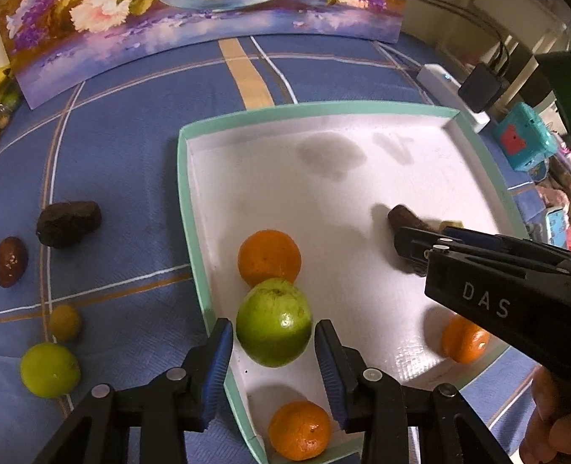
Query: Work out how far point (77, 91) is from the camera's viewpoint.
Result: Relative to the camera, point (77, 91) sits at a depth of 213 mm.
Query: Where in the image can you see an orange?
Result: (269, 256)
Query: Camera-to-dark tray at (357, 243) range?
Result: I'd need a view that shows the dark tray, and this one doesn't.
Query: what's the gap in depth from point (62, 315) to point (64, 180)
Result: Relative to the camera, point (64, 180) is deeper than point (62, 315) by 51 mm.
Query: Is the white tray at (478, 159) nearer than 500 mm to the camera or not? Return a boolean.
Result: true
Query: Where in the image can you see a green apple?
Result: (274, 322)
